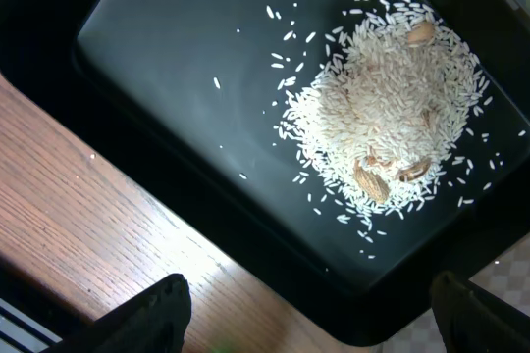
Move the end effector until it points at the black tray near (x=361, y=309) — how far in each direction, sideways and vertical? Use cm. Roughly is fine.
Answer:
right 4 centimeters, down 11 centimeters
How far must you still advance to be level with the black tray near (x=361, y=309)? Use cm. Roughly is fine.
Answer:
9 centimeters
